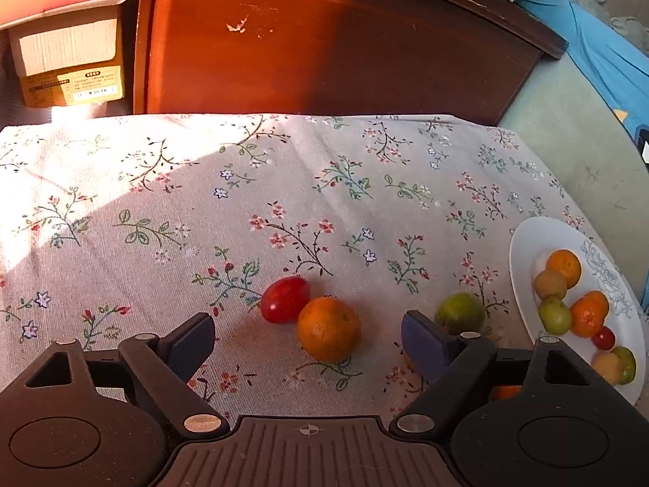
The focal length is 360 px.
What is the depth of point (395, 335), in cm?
20.0
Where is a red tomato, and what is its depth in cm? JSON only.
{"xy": [286, 296], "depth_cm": 17.8}
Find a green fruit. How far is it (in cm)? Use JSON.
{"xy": [462, 311], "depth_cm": 19.6}
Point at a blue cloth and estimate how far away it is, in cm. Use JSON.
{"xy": [600, 54], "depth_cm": 29.6}
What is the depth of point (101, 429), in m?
0.052
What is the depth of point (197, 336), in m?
0.120
